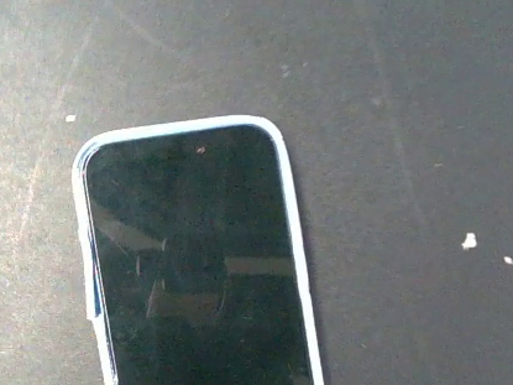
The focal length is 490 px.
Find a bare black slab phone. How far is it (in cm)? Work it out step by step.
Location: (202, 313)
Edge pixels: (100, 352), (312, 321)
Size in the image = √((312 − 100)² + (352 − 321)²) = 214 px
Real size ≈ 7.8 cm
Distance from the camera = focal length × real size / size in the image = 490 × 7.8 / 214 = 17.9 cm
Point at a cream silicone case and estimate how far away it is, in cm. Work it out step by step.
Location: (94, 302)
Edge pixels: (99, 352), (313, 321)
Size in the image = √((313 − 99)² + (352 − 321)²) = 216 px
Real size ≈ 7.8 cm
Distance from the camera = focal length × real size / size in the image = 490 × 7.8 / 216 = 17.7 cm
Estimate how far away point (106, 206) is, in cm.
17.2
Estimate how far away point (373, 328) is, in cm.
18.8
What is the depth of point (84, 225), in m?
0.171
